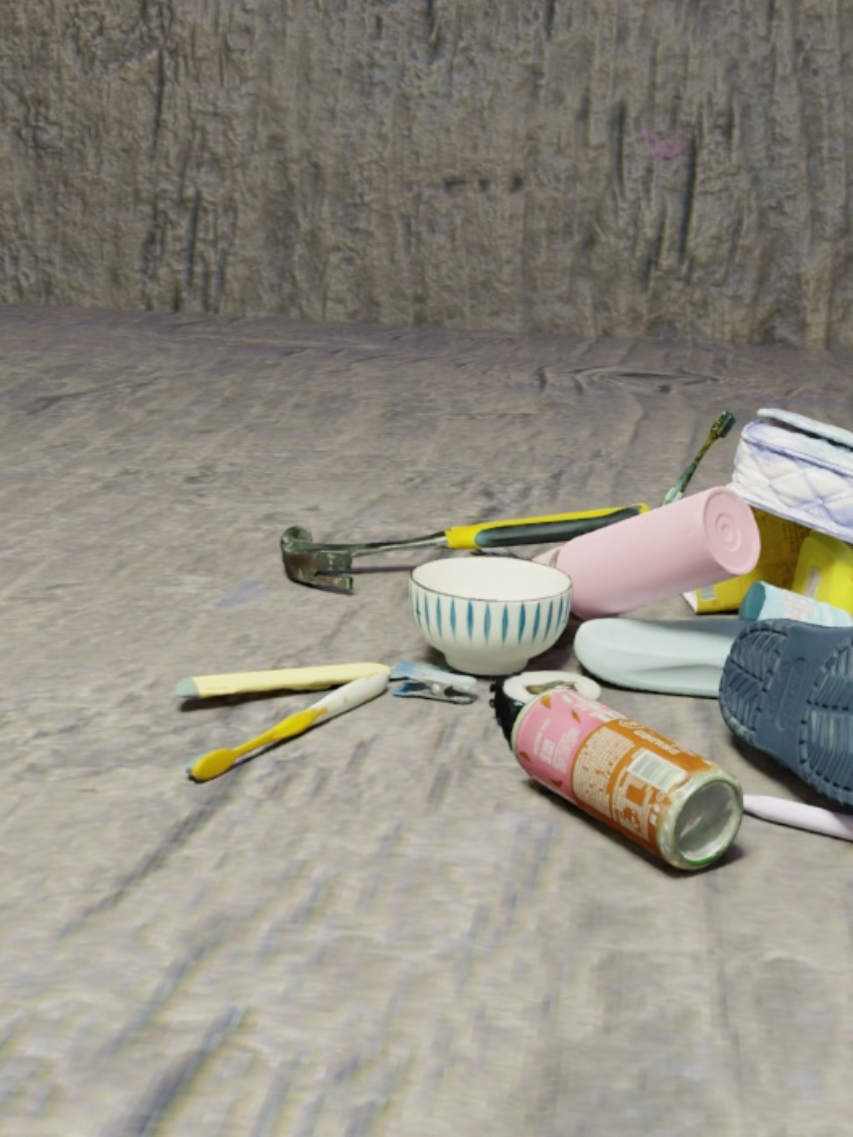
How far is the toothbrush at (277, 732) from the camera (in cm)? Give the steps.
Edge pixels: (189, 776), (388, 678)
Physical span across the view ≈ 14.0 cm
Span in pixels = √((388 - 189)² + (776 - 678)²) = 222 px
Focal length ≈ 1480 px
Depth = focal length · physical span / span in pixels = 1480 · 14.0 / 222 = 93.3 cm
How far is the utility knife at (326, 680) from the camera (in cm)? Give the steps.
Edge pixels: (182, 680), (476, 681)
Physical span across the view ≈ 19.9 cm
Span in pixels = √((476 - 182)² + (681 - 680)²) = 294 px
Depth = focal length · physical span / span in pixels = 1480 · 19.9 / 294 = 100.2 cm
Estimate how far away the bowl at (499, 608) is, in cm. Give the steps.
Edge pixels: (412, 611), (570, 611)
Physical span across the view ≈ 11.3 cm
Span in pixels = 570 - 412 = 158 px
Depth = focal length · physical span / span in pixels = 1480 · 11.3 / 158 = 105.8 cm
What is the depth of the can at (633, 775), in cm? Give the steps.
Edge pixels: (494, 698), (735, 838)
Physical span across the view ≈ 15.5 cm
Span in pixels = √((735 - 494)² + (838 - 698)²) = 279 px
Depth = focal length · physical span / span in pixels = 1480 · 15.5 / 279 = 82.2 cm
